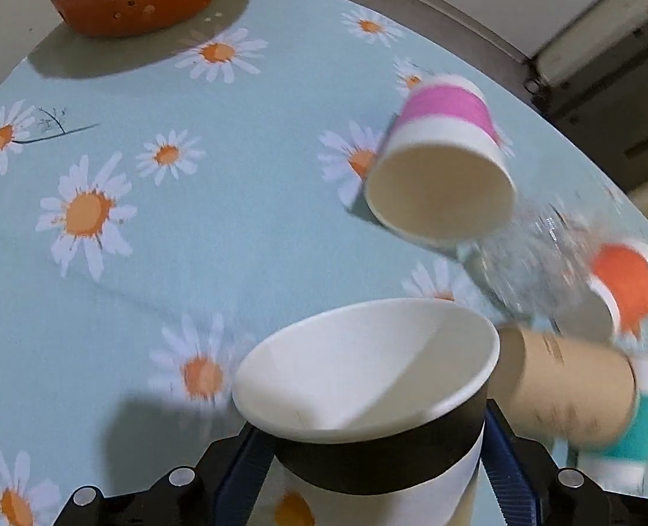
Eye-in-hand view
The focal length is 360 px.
camera depth of the surface at x=465, y=141 ... 14.4 cm
the surface at x=335, y=123 distance from viewpoint ... 21.9 cm
distance camera to the surface at x=538, y=367 ... 14.2 cm
more distant: the surface at x=180, y=270 or the surface at x=333, y=82 ... the surface at x=333, y=82
the surface at x=435, y=62 z distance from camera ... 27.7 cm
